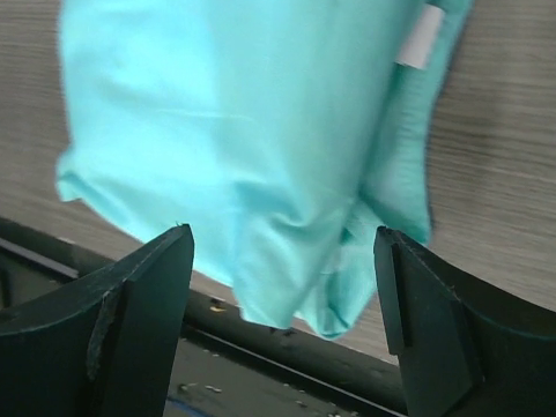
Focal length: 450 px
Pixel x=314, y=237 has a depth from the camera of 212 millimetres.
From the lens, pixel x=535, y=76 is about 172 millimetres away.
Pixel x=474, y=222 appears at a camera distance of 201 millimetres.
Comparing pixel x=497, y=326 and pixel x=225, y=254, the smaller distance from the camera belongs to pixel x=497, y=326.
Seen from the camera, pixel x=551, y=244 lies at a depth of 187 millimetres.
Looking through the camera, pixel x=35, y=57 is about 315 millimetres away.
